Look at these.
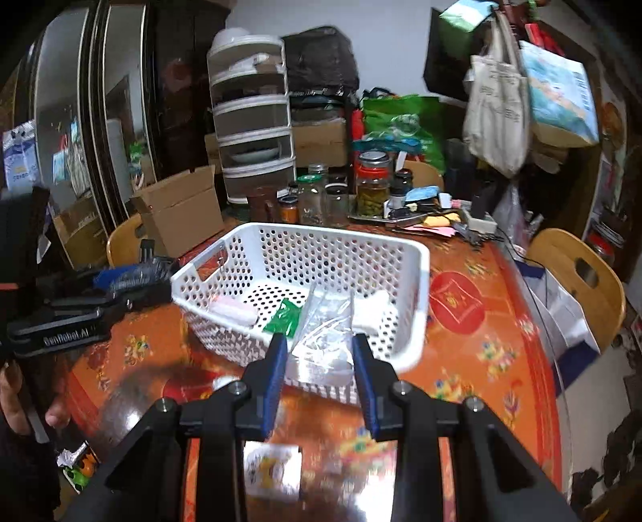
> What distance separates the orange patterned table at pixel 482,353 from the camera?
29.3 cm.
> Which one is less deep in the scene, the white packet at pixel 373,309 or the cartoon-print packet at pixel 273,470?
The cartoon-print packet.
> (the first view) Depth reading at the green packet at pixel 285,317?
36.5 cm.
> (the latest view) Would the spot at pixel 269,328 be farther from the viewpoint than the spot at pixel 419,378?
Yes.
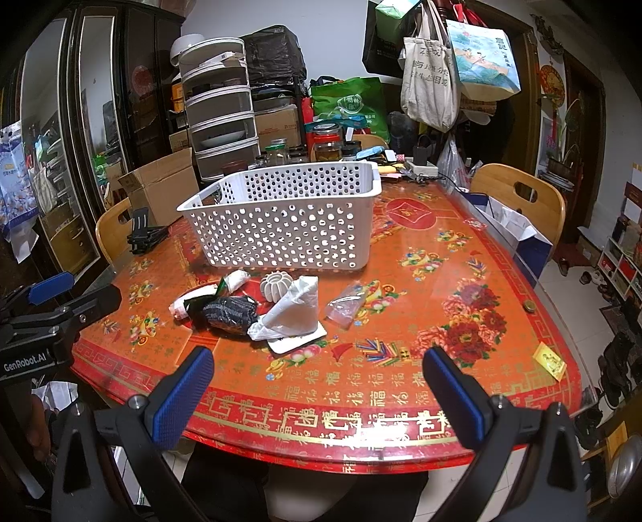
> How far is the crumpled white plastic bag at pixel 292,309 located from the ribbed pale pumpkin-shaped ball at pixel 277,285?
7.5 cm.
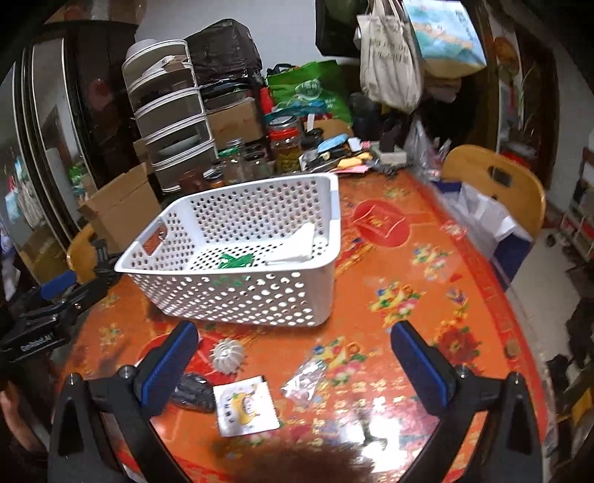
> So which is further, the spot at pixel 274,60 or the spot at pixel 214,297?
The spot at pixel 274,60.
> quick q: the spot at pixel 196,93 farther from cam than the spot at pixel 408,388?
Yes.
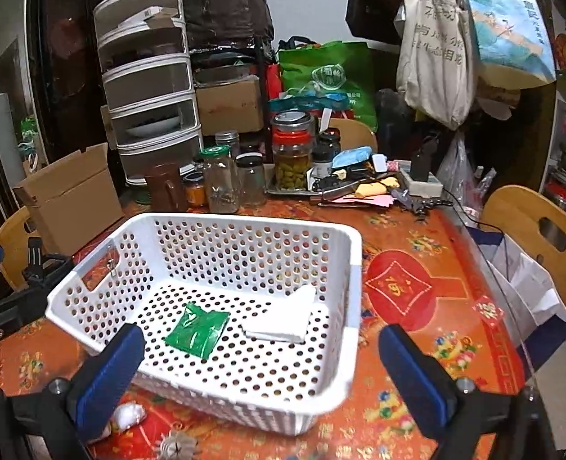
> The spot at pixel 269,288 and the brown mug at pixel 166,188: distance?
34.9 cm.
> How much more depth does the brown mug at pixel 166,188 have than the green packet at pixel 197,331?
25.1 cm.
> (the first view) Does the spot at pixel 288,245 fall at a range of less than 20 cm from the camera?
No.
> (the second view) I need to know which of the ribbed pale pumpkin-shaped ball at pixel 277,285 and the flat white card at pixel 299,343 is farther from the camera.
The ribbed pale pumpkin-shaped ball.
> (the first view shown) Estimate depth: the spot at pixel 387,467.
19.5 cm.
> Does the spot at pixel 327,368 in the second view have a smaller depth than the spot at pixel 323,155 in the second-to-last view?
Yes.
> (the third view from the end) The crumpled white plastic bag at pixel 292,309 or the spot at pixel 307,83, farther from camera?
The spot at pixel 307,83.
